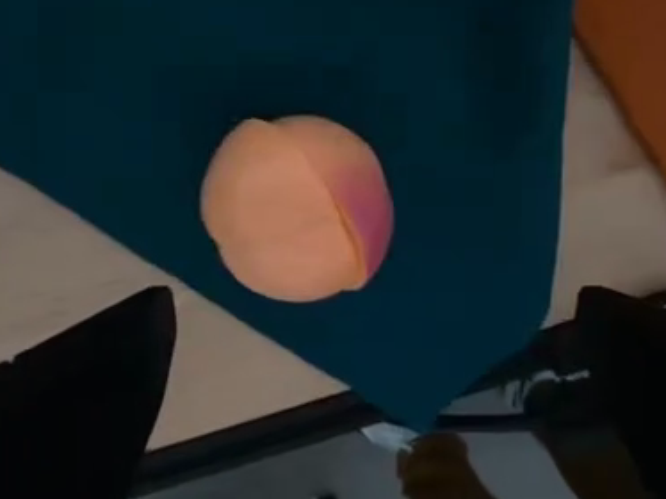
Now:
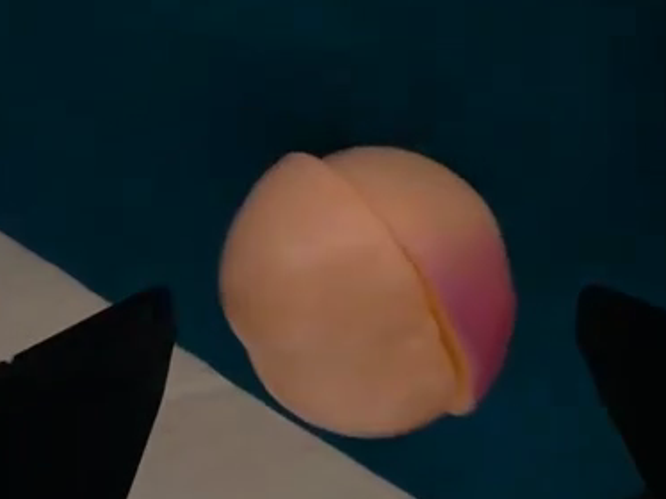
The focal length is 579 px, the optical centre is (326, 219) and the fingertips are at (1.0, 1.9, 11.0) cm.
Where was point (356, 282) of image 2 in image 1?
[288, 191]
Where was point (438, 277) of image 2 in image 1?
[341, 189]
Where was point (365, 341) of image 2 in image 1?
[294, 227]
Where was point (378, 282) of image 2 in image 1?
[302, 194]
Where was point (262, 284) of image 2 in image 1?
[233, 193]
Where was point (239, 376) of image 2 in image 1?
[208, 286]
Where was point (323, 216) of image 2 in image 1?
[268, 154]
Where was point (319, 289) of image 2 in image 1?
[266, 195]
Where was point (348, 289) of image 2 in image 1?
[283, 195]
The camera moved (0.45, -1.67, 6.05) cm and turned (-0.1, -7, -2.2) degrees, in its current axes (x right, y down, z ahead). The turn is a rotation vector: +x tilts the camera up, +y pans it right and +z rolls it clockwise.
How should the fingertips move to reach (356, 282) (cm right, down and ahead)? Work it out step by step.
In image 1: (288, 191)
Lens distortion: small
With the camera's turn undone = (288, 191) rotated by (0.1, 7, 2.2) degrees = (360, 190)
Disparity in y = 190 - 282 = -92 px
Pixels from centre = 190 - 219 = -29 px
Depth = (focal length * move down - pixels from centre * move ahead) / disparity = (579 * (-1.67) - (-29) * 6.05) / (-92) = (-966.93 - (-175.45)) / (-92) = -791.48 / (-92) = 8.6 cm
Right of the camera = (x - centre x) * depth / focal length = (356 - 326) * 8.6 / 579 = 0.4 cm
Down from the camera = (y - centre y) * depth / focal length = (282 - 219) * 8.6 / 579 = 0.9 cm
From the fingertips = (right, down, depth) - fingertips = (0.4, 0.9, 8.6) - (1.0, 1.9, 11.0) = (-0.6, -1.0, -2.4) cm
Between the fingers? maybe
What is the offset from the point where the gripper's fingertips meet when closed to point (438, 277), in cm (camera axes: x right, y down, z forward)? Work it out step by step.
In image 1: (341, 189)
Lens distortion: small
With the camera's turn undone = (341, 189) rotated by (0.1, 7, 2.2) degrees = (414, 190)
Disparity in y = 190 - 277 = -87 px
Pixels from centre = 190 - 219 = -29 px
Depth = (focal length * move down - pixels from centre * move ahead) / disparity = (579 * (-1.67) - (-29) * 6.05) / (-87) = (-966.93 - (-175.45)) / (-87) = -791.48 / (-87) = 9.1 cm
Right of the camera = (x - centre x) * depth / focal length = (438 - 326) * 9.1 / 579 = 1.8 cm
Down from the camera = (y - centre y) * depth / focal length = (277 - 219) * 9.1 / 579 = 0.9 cm
From the fingertips = (right, down, depth) - fingertips = (1.8, 0.9, 9.1) - (1.0, 1.9, 11.0) = (0.8, -1.0, -1.9) cm
Between the fingers? maybe
